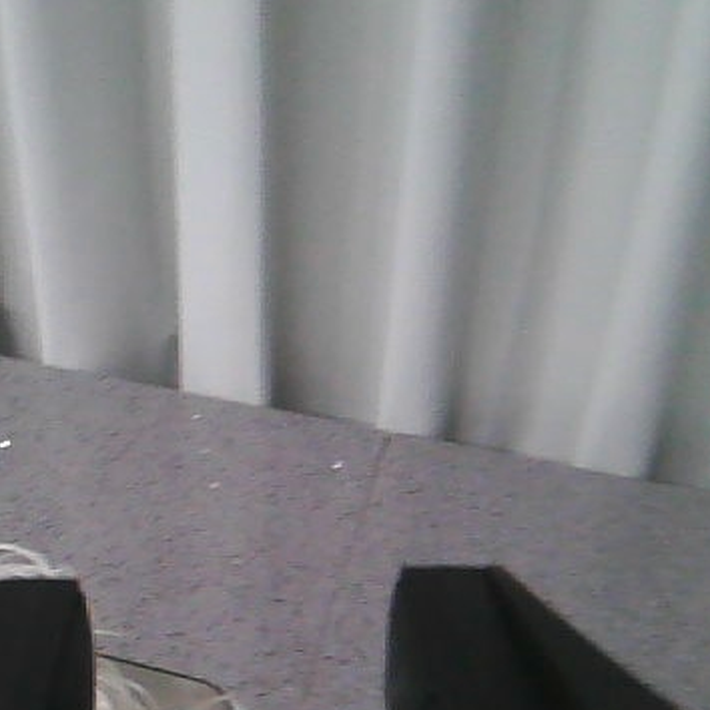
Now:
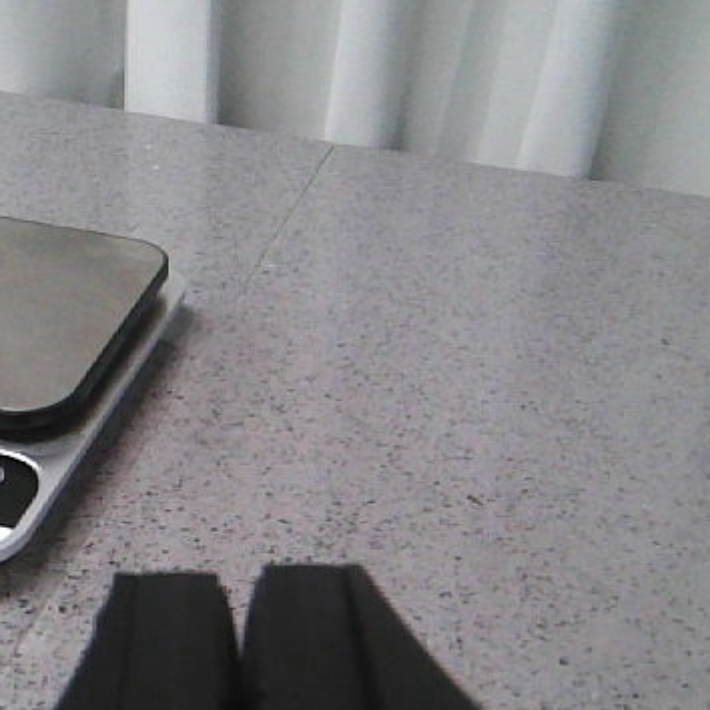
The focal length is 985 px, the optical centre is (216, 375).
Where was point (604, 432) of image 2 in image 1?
out of view
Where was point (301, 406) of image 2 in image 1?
out of view
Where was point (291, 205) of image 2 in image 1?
[351, 541]
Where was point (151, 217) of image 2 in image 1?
[213, 569]
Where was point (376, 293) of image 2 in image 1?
hidden
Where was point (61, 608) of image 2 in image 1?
out of view
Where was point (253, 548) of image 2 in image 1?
out of view
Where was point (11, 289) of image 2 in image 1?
out of view
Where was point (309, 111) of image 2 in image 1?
[365, 393]
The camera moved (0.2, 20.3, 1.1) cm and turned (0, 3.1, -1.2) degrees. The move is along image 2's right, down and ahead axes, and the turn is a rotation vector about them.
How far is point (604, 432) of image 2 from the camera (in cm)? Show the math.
Same point in image 1: out of view, so can't triangulate
Depth by eye ≈ 40.6 cm
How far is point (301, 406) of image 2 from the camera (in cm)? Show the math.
Same point in image 1: out of view, so can't triangulate
Depth by eye ≈ 41.0 cm
